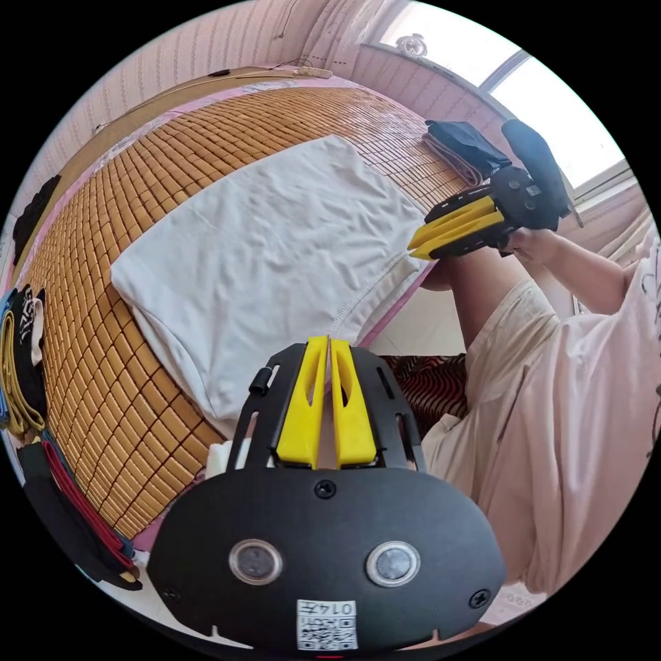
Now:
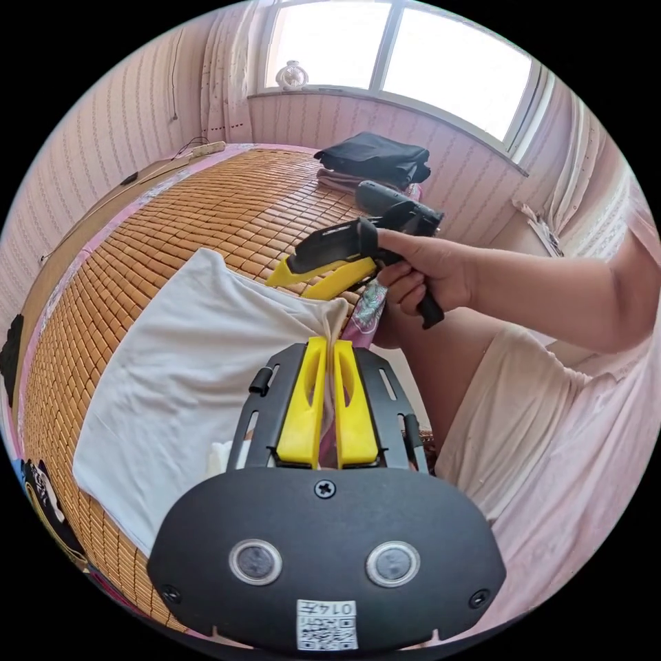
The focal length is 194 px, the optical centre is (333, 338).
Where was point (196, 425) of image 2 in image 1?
[330, 240]
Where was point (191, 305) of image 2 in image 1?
[335, 170]
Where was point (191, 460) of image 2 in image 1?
[317, 262]
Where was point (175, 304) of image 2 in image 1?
[320, 163]
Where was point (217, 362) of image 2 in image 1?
[356, 210]
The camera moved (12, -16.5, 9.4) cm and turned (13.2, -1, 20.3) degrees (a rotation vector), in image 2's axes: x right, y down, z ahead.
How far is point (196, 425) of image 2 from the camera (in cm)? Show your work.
In image 1: (330, 240)
Lens distortion: too large to triangulate
Estimated depth ≈ 17.5 cm
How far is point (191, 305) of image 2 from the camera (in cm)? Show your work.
In image 1: (335, 170)
Lens distortion: too large to triangulate
Estimated depth ≈ 23.1 cm
